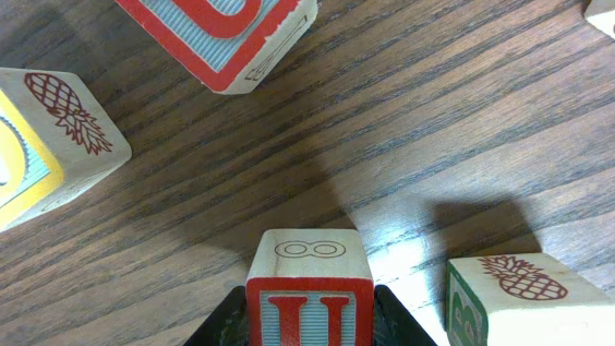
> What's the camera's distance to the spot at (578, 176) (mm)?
104 mm
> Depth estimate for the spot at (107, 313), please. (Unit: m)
0.119 m
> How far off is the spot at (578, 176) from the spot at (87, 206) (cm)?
15.0 cm
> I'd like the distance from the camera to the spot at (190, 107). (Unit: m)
0.103 m
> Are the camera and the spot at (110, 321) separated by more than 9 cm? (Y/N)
Y
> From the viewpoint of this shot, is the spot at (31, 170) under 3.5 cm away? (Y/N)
N
